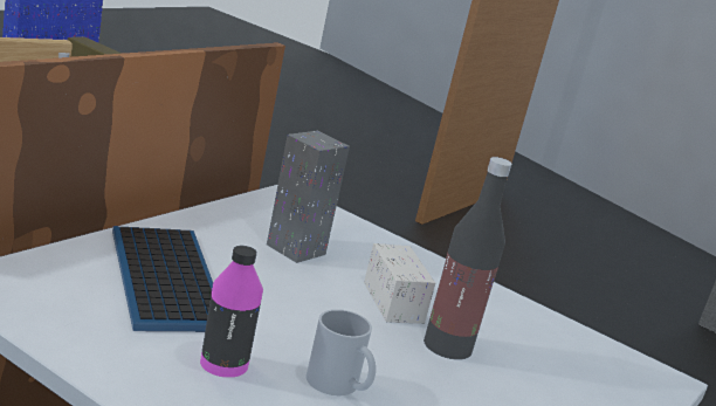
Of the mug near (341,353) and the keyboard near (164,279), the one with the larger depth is the keyboard.
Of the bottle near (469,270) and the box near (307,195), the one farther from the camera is the box.
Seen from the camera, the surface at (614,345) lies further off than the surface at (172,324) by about 0.8 feet.
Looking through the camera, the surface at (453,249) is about 4.4 feet away.
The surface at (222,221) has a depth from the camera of 5.4 feet.
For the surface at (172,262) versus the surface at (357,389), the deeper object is the surface at (172,262).
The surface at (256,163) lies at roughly 6.3 feet from the camera.
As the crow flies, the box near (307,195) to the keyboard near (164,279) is 0.9 feet.
